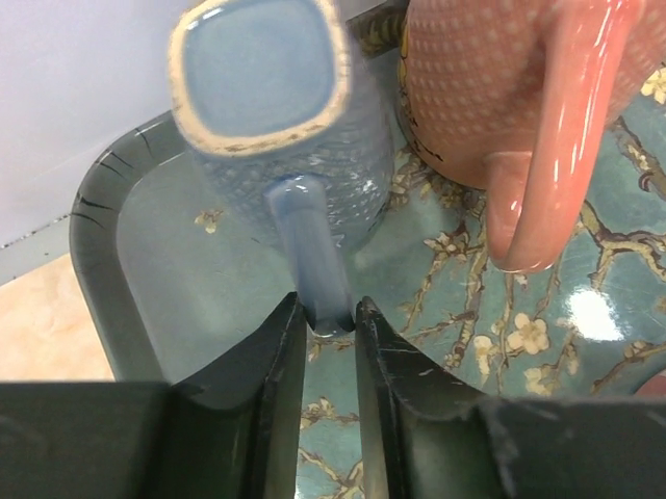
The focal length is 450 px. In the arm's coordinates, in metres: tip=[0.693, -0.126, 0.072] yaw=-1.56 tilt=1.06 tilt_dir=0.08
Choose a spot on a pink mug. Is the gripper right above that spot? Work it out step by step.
Pink mug: at (504, 83)
Where the gripper would land: (327, 307)
Gap right in the picture ≈ 0.050 m
Gap up in the picture ≈ 0.055 m
Picture right, in the arm's axes = (cos(yaw), sin(yaw)) = (cos(-1.56), sin(-1.56)) = (0.011, -1.000)
Picture up, in the arm's axes = (-sin(yaw), cos(yaw)) = (1.000, 0.011)
Move = gap right × picture right + gap up × picture up = 0.050 × (0.011, -1.000) + 0.055 × (1.000, 0.011) = (0.056, -0.049) m
New position = tip + move = (0.693, -0.126) + (0.056, -0.049) = (0.749, -0.175) m
Distance to move = √(0.056² + (-0.049)²) = 0.074 m
Lined up (within 0.02 m)? 0.074 ≥ 0.02, so no
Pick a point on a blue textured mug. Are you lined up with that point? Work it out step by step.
Blue textured mug: at (337, 156)
Where the gripper would land: (327, 307)
Gap right in the picture ≈ 0.006 m
Gap up in the picture ≈ 0.039 m
Picture right, in the arm's axes = (cos(yaw), sin(yaw)) = (cos(-1.56), sin(-1.56)) = (0.011, -1.000)
Picture up, in the arm's axes = (-sin(yaw), cos(yaw)) = (1.000, 0.011)
Move = gap right × picture right + gap up × picture up = 0.006 × (0.011, -1.000) + 0.039 × (1.000, 0.011) = (0.039, -0.006) m
New position = tip + move = (0.693, -0.126) + (0.039, -0.006) = (0.732, -0.132) m
Distance to move = √(0.039² + (-0.006)²) = 0.039 m
Lined up (within 0.02 m)? 0.039 ≥ 0.02, so no
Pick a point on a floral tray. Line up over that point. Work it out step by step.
Floral tray: at (104, 270)
Where the gripper would land: (327, 307)
Gap right in the picture ≈ -0.097 m
Gap up in the picture ≈ 0.017 m
Picture right, in the arm's axes = (cos(yaw), sin(yaw)) = (cos(-1.56), sin(-1.56)) = (0.011, -1.000)
Picture up, in the arm's axes = (-sin(yaw), cos(yaw)) = (1.000, 0.011)
Move = gap right × picture right + gap up × picture up = -0.097 × (0.011, -1.000) + 0.017 × (1.000, 0.011) = (0.016, 0.097) m
New position = tip + move = (0.693, -0.126) + (0.016, 0.097) = (0.709, -0.029) m
Distance to move = √(0.016² + 0.097²) = 0.098 m
Lined up before the move (within 0.02 m)? 0.098 ≥ 0.02, so no
